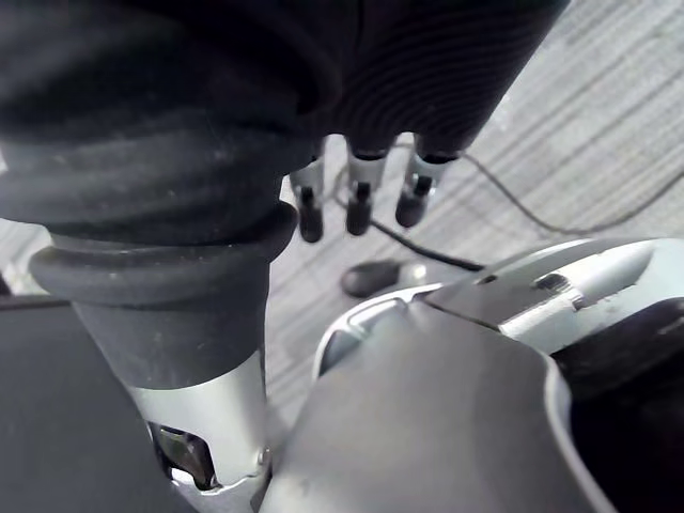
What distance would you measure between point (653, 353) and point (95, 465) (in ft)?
1.583

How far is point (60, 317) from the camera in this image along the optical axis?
0.431 meters

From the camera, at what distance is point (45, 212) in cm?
4.3

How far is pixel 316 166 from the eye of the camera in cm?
14.6

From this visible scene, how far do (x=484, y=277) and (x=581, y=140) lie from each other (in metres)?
0.509

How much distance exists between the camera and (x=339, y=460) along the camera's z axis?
0.089 m

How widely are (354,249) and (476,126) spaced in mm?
472

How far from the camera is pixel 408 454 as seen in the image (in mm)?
81

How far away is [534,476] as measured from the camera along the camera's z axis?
6.6 centimetres

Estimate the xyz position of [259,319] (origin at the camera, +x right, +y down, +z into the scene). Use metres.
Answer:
(-0.016, 0.011, 0.071)

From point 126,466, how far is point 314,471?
0.414m

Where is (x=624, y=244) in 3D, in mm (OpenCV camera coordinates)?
(109, -10, 121)

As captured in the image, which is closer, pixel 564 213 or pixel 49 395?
pixel 49 395

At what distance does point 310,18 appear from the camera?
1.70 inches

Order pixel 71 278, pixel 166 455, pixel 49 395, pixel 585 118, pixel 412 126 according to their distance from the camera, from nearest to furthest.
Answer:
1. pixel 71 278
2. pixel 166 455
3. pixel 412 126
4. pixel 49 395
5. pixel 585 118

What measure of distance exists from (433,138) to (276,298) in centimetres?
55.1

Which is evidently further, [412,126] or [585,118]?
[585,118]

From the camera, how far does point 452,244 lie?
52.5cm

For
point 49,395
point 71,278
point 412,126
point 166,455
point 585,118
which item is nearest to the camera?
point 71,278

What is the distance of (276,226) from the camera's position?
0.204 ft

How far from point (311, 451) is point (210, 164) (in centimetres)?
8.7

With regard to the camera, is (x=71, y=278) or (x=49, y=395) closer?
(x=71, y=278)

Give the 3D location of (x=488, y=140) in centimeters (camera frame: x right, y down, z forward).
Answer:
(24.0, -20.0, 49.7)
